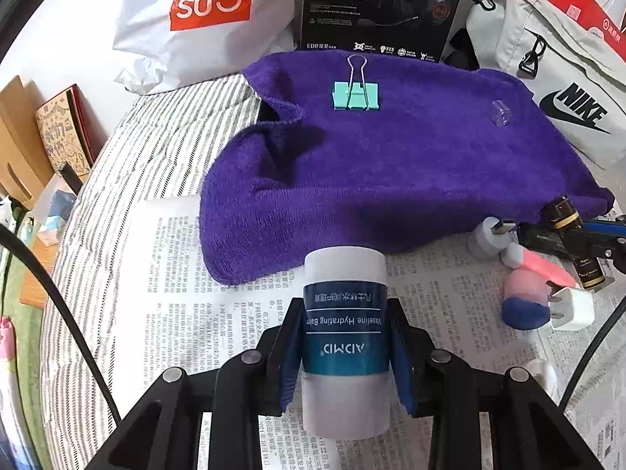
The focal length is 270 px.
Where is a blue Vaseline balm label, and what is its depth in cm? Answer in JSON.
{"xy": [345, 341], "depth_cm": 8.4}
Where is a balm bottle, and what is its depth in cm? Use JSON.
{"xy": [345, 376], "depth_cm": 7.9}
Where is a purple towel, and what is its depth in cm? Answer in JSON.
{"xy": [403, 175], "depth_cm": 19.0}
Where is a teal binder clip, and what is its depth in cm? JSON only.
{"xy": [364, 94], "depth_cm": 22.4}
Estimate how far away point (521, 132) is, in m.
0.26
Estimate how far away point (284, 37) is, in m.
0.27
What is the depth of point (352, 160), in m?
0.19
